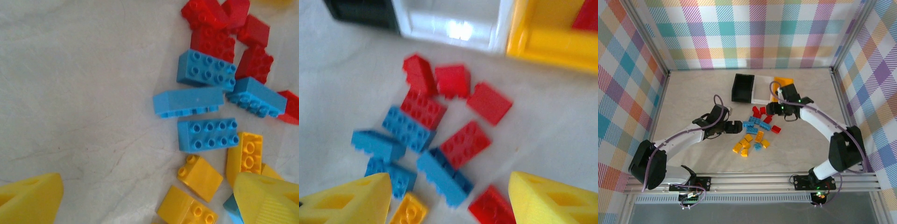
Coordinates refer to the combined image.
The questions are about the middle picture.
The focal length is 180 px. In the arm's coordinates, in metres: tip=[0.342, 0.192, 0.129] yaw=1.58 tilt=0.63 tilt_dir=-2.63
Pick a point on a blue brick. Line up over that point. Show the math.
Blue brick: pixel (444, 176)
Spot straight below the gripper: (484, 152)
Error right in the image ≈ -0.036 m
Error up in the image ≈ -0.022 m
Image right, in the arm's axes = (cos(yaw), sin(yaw)) = (cos(1.58), sin(1.58)) = (-0.009, 1.000)
Image up, in the arm's axes = (-sin(yaw), cos(yaw)) = (-1.000, -0.009)
Move = error right · image right + error up · image up = -0.036 · (-0.009, 1.000) + (-0.022) · (-1.000, -0.009) = (0.022, -0.036) m
New position = tip + move = (0.342, 0.192) + (0.022, -0.036) = (0.364, 0.156) m
Length of the move = √(0.022² + (-0.036)²) = 0.042 m
Lined up before the move (within 0.02 m)? 0.042 ≥ 0.02, so no
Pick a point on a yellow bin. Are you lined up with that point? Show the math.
Yellow bin: pixel (551, 37)
Spot straight below the gripper: (484, 152)
Error right in the image ≈ 0.064 m
Error up in the image ≈ 0.097 m
Image right, in the arm's axes = (cos(yaw), sin(yaw)) = (cos(1.58), sin(1.58)) = (-0.009, 1.000)
Image up, in the arm's axes = (-sin(yaw), cos(yaw)) = (-1.000, -0.009)
Move = error right · image right + error up · image up = 0.064 · (-0.009, 1.000) + 0.097 · (-1.000, -0.009) = (-0.098, 0.063) m
New position = tip + move = (0.342, 0.192) + (-0.098, 0.063) = (0.244, 0.255) m
Length of the move = √((-0.098)² + 0.063²) = 0.117 m
Lined up (within 0.02 m)? 0.117 ≥ 0.02, so no
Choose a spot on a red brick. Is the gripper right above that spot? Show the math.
Red brick: pixel (586, 14)
Spot straight below the gripper: (484, 152)
Error right in the image ≈ 0.093 m
Error up in the image ≈ 0.120 m
Image right, in the arm's axes = (cos(yaw), sin(yaw)) = (cos(1.58), sin(1.58)) = (-0.009, 1.000)
Image up, in the arm's axes = (-sin(yaw), cos(yaw)) = (-1.000, -0.009)
Move = error right · image right + error up · image up = 0.093 · (-0.009, 1.000) + 0.120 · (-1.000, -0.009) = (-0.121, 0.092) m
New position = tip + move = (0.342, 0.192) + (-0.121, 0.092) = (0.221, 0.284) m
Length of the move = √((-0.121)² + 0.092²) = 0.152 m
Lined up (within 0.02 m)? 0.152 ≥ 0.02, so no
